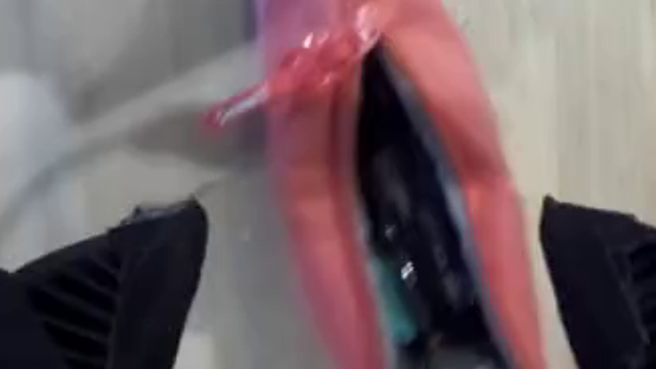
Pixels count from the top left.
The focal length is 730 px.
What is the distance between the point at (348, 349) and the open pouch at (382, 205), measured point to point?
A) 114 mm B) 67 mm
B)
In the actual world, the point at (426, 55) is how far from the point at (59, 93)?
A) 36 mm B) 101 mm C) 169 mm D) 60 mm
C)
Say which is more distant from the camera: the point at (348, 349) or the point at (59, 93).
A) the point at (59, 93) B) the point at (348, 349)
A)
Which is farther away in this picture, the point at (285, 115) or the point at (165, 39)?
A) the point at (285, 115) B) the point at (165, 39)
B)
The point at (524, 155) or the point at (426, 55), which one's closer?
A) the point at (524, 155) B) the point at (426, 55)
B)
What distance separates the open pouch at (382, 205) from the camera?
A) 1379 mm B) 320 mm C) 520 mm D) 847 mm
B)
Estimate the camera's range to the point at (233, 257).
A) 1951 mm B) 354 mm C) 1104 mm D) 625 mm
B)
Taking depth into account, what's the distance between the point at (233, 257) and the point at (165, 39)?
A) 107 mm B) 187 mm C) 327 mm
A)
